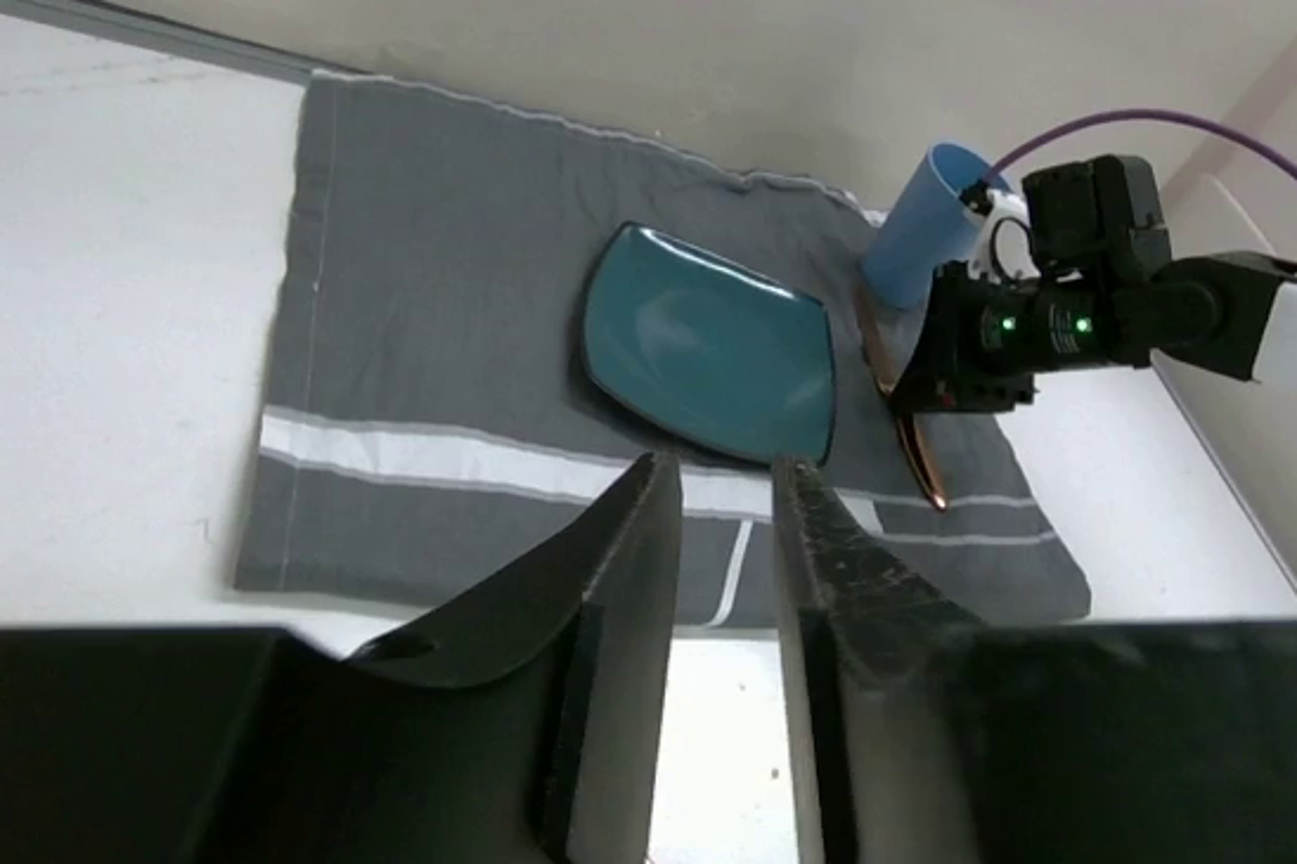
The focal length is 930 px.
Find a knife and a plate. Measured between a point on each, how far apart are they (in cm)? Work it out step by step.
Knife: pixel (905, 429), depth ~ 68.5 cm
Plate: pixel (708, 344), depth ~ 62.9 cm
Gap in the image plane ~ 15.5 cm
Depth gap = 68.5 - 62.9 = 5.6 cm
Distance = sqrt(gap in the image plane**2 + depth gap**2) = sqrt(15.5**2 + 5.6**2) = 16.5 cm
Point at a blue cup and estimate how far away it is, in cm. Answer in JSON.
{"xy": [921, 218], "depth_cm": 73.0}
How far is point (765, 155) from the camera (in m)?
0.835
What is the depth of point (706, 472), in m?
0.569
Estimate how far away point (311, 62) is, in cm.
65.5
